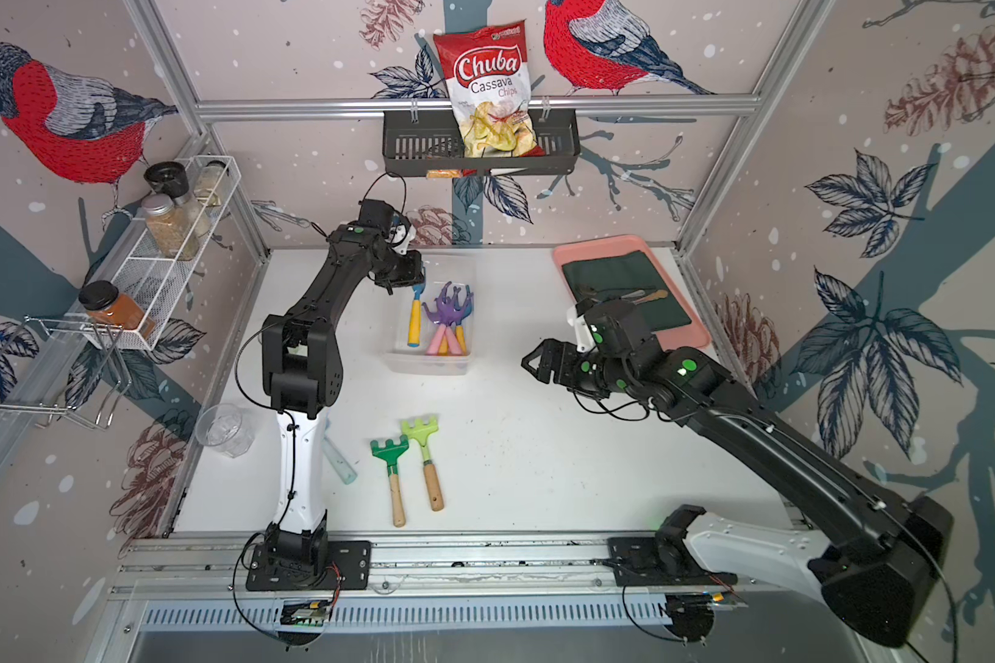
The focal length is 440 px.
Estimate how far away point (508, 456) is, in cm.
86.8
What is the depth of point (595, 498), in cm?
82.3
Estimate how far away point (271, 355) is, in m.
0.588
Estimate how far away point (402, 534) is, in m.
0.787
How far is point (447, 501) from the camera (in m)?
0.820
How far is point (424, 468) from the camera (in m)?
0.842
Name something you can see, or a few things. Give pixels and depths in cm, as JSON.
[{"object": "lime green rake wooden handle", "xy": [422, 431], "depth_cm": 90.3}, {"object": "blue fork yellow handle", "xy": [461, 315], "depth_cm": 104.9}, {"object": "clear glass cup", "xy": [225, 428], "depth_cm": 89.5}, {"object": "beige spice jar silver lid", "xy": [173, 225], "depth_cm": 73.0}, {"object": "white wire shelf", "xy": [175, 230], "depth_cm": 73.5}, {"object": "dark green cloth", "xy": [629, 279], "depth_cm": 115.1}]
